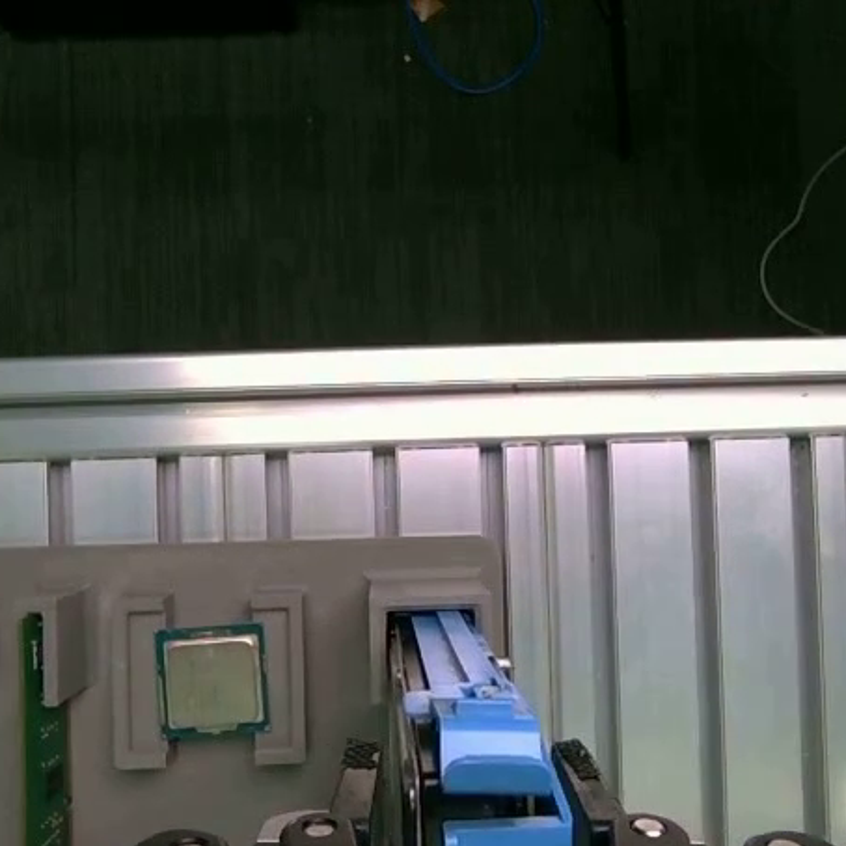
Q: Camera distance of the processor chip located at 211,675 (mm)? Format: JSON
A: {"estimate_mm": 247}
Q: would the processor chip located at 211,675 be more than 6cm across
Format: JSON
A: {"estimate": false}
